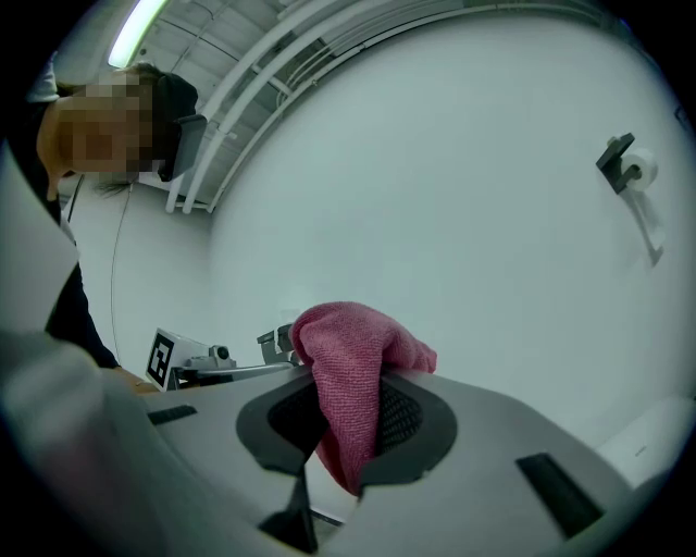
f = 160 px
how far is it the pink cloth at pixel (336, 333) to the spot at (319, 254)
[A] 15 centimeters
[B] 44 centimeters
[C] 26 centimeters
B
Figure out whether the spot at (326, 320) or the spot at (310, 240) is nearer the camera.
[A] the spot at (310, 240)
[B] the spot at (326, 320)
B
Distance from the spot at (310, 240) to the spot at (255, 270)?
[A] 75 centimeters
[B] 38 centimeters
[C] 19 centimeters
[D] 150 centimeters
B
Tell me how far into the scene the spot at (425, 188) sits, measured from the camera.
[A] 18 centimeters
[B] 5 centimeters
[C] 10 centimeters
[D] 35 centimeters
D
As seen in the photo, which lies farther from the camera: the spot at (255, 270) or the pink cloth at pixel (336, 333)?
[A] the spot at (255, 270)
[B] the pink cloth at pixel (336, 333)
A
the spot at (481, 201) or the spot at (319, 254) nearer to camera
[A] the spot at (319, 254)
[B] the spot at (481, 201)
B
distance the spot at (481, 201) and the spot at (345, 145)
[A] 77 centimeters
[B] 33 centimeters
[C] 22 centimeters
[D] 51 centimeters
D
